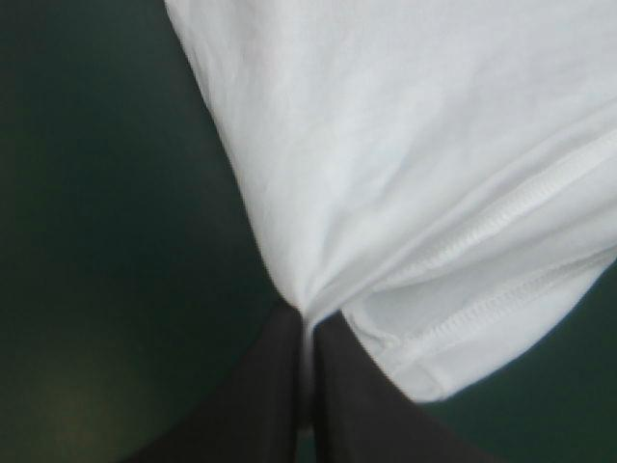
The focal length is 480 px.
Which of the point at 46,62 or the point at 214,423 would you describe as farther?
the point at 46,62

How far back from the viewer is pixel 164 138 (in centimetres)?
32.6

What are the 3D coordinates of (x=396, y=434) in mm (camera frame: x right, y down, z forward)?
(12, 30, 64)

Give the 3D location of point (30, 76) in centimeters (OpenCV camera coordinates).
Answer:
(-18.7, -9.0, 32.9)

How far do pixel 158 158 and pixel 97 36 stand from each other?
9.8cm

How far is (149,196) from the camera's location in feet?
1.05

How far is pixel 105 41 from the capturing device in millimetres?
333

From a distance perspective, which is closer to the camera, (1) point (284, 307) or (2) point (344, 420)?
(2) point (344, 420)

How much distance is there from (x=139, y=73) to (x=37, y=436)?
0.24 meters

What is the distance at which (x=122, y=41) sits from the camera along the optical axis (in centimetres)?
33.3

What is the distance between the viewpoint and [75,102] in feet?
1.08

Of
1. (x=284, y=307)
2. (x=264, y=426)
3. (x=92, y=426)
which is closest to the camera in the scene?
(x=264, y=426)

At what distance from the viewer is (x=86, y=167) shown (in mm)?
321

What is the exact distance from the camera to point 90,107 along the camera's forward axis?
0.33m

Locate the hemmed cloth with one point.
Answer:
[424, 184]

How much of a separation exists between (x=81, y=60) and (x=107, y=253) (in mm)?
136

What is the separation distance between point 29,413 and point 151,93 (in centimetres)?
21.6

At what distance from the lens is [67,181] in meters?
0.32
